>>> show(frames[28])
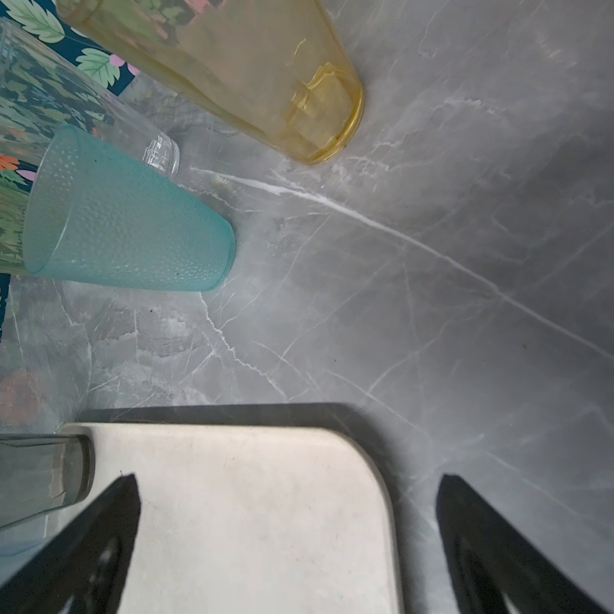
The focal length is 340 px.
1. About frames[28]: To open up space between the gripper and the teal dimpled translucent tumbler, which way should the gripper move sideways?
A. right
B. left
A
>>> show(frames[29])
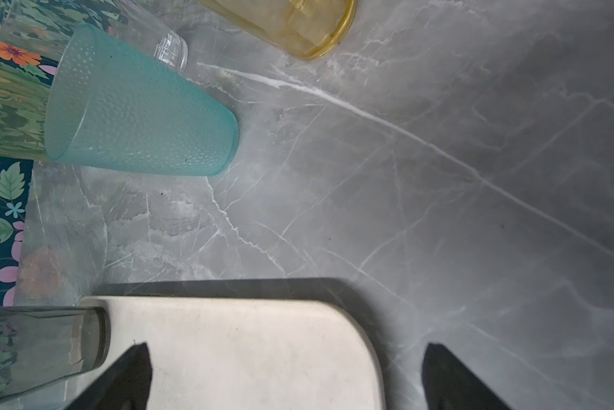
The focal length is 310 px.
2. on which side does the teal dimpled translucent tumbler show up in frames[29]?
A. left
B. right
A
